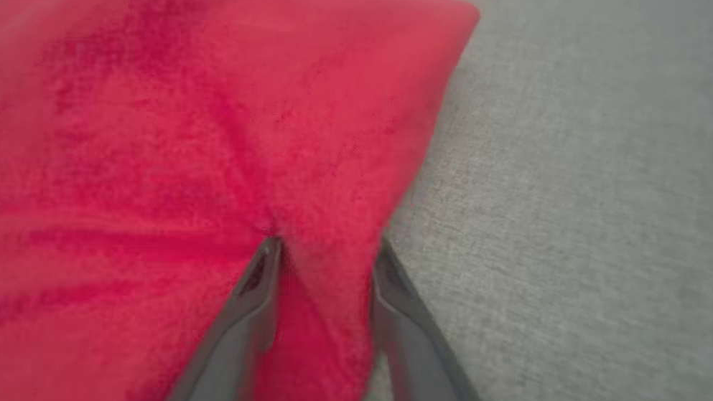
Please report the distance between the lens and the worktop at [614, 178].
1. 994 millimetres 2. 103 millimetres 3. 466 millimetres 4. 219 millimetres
2. 103 millimetres

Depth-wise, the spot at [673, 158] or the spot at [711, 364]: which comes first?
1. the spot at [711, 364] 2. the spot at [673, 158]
1. the spot at [711, 364]

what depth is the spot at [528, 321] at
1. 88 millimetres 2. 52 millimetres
1. 88 millimetres

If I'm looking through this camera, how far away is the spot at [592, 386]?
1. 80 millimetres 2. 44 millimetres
1. 80 millimetres

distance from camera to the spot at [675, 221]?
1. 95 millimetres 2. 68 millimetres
1. 95 millimetres

